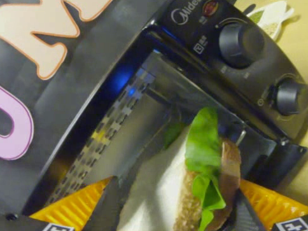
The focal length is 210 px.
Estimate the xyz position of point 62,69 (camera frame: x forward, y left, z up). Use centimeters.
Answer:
(54.0, 26.2, 14.2)

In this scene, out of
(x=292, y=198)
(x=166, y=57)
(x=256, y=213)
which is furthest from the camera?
(x=292, y=198)

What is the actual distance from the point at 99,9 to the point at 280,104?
56.7 cm

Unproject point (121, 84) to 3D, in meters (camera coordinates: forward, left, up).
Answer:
(0.130, 0.021, 0.022)

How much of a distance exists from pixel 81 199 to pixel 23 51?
579 millimetres

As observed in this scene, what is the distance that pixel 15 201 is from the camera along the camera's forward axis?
0.58 meters

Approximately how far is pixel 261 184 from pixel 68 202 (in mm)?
164

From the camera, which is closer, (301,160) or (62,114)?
(301,160)

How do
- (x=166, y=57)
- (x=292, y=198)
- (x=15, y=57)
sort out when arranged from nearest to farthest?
1. (x=166, y=57)
2. (x=292, y=198)
3. (x=15, y=57)

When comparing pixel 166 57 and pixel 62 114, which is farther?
pixel 62 114

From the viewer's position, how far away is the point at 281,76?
0.488 ft

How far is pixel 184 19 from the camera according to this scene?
0.402 ft

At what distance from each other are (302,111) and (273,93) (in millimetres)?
32

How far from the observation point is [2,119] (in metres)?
0.53

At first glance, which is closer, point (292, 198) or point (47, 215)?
point (47, 215)

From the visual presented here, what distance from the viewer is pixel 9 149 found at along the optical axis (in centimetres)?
55.3

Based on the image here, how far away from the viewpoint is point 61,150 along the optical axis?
0.13 m

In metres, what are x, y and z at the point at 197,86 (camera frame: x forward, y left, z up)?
(0.145, -0.031, 0.024)

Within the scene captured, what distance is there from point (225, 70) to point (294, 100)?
0.216 feet

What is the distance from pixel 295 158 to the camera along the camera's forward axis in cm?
15.3

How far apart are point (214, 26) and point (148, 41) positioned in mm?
49

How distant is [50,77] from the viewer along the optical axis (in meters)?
0.54

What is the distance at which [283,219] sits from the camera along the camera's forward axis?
0.08 m
